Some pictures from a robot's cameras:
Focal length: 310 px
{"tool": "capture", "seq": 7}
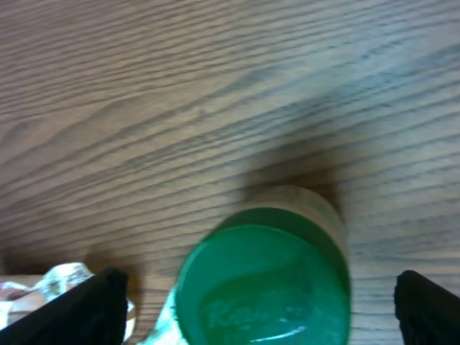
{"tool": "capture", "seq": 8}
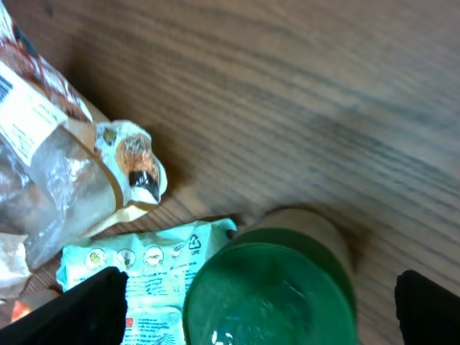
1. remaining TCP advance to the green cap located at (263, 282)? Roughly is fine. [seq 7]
0.01 metres.
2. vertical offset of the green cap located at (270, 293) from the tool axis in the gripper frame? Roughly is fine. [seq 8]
0.01 metres down.
